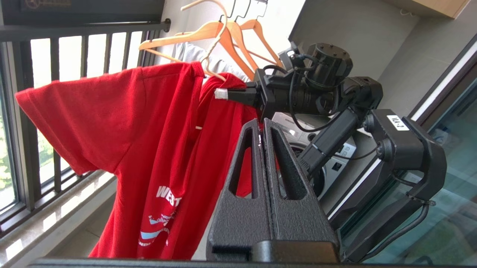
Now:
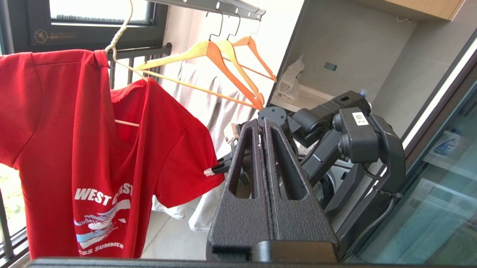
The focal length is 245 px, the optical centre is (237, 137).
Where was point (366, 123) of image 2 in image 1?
[406, 128]
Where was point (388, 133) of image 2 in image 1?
[431, 141]
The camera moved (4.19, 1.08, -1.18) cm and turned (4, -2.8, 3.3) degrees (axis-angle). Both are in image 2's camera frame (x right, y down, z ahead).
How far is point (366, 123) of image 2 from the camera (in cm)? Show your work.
Same point in image 1: (406, 128)
Lens distortion: small
Without the rotation = (406, 128) rotated by (-4, 2.8, -3.3) degrees = (424, 135)
Parallax in x = 424 - 366 = 58 px
Pixels from centre = 424 - 237 = 187 px
Depth = (focal length * move right - pixels from centre * move ahead) / parallax = (245 * 4.19 - 187 * (-1.18)) / 58 = (1026.55 - (-220.66)) / 58 = 1247.21 / 58 = 21.5 cm
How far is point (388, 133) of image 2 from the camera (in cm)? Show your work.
Same point in image 1: (431, 141)
Lens distortion: small
Without the rotation = (431, 141) rotated by (-4, 2.8, -3.3) degrees = (452, 147)
Parallax in x = 452 - 388 = 64 px
Pixels from centre = 452 - 237 = 215 px
Depth = (focal length * move right - pixels from centre * move ahead) / parallax = (245 * 4.19 - 215 * (-1.18)) / 64 = (1026.55 - (-253.7)) / 64 = 1280.25 / 64 = 20.0 cm
